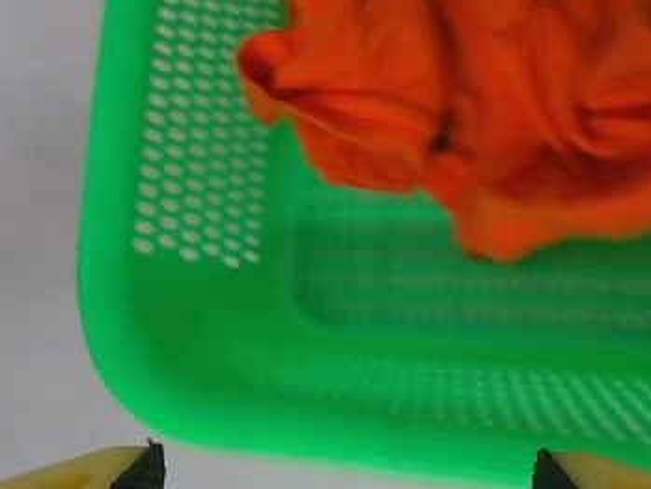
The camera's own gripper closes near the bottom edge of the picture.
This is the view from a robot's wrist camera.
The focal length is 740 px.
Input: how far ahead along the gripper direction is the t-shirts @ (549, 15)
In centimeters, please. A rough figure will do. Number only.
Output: 21
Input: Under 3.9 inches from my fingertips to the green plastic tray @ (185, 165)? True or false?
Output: false
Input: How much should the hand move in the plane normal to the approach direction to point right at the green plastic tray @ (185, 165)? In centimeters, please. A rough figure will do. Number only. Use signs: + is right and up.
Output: [-7, -4]
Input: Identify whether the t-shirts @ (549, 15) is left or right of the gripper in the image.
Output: right
